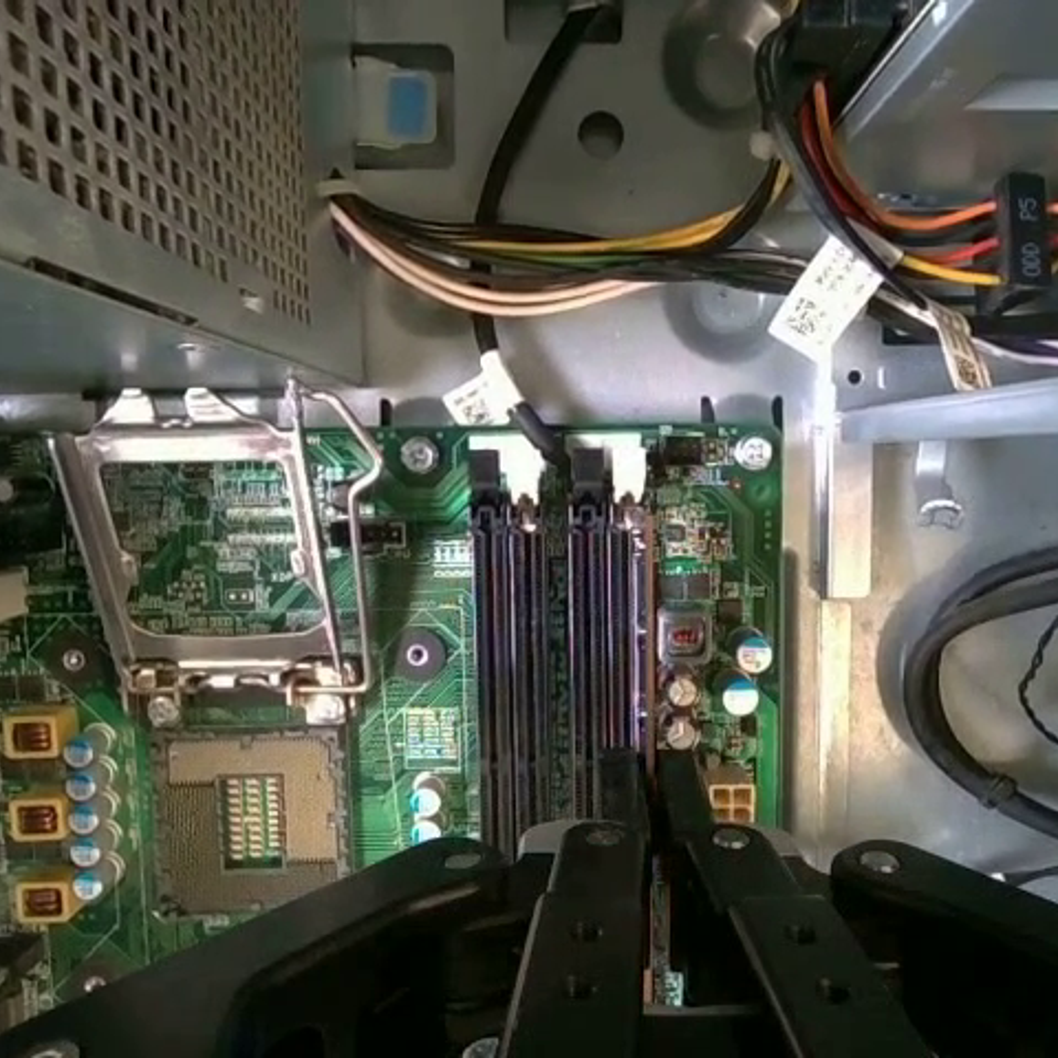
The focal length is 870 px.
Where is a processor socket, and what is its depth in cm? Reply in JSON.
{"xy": [247, 829], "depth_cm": 19.3}
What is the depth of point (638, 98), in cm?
19.1
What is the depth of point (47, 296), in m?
0.081
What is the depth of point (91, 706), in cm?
18.9
